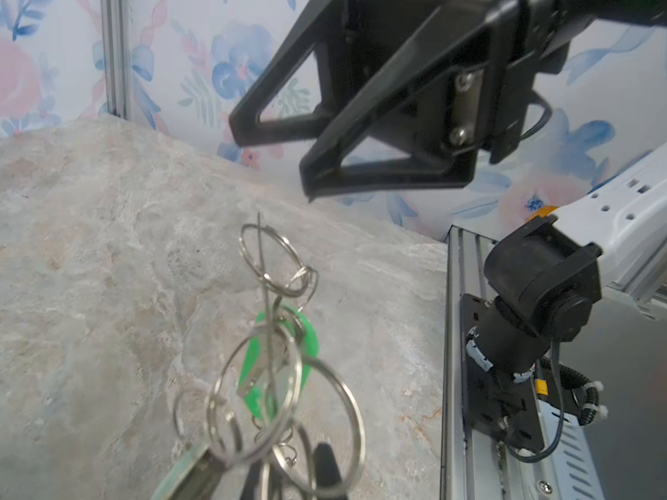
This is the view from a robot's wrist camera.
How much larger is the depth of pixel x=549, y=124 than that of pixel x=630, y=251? 23.7 centimetres.
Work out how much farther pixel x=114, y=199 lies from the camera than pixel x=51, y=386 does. 21.2 centimetres.
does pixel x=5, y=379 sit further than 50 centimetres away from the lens No.
